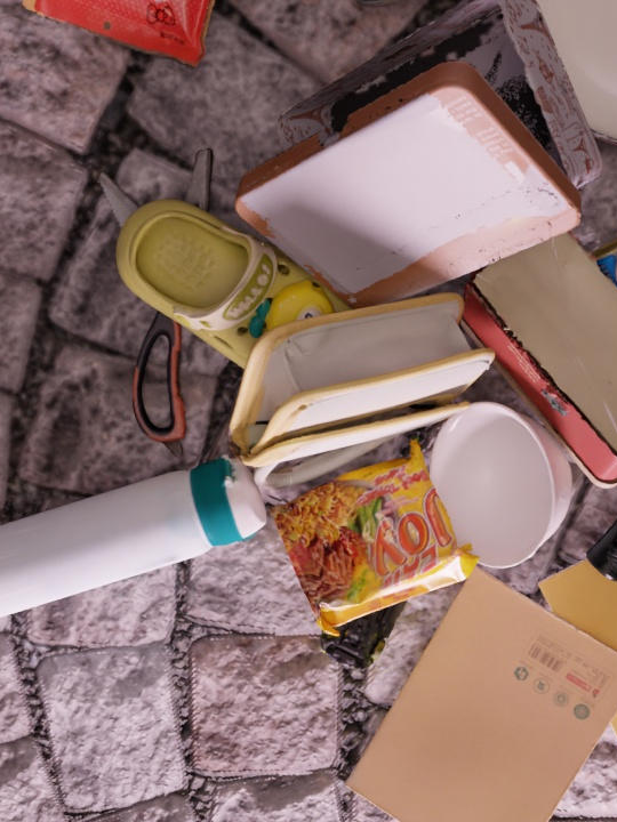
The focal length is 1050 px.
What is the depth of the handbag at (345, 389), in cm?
72.2
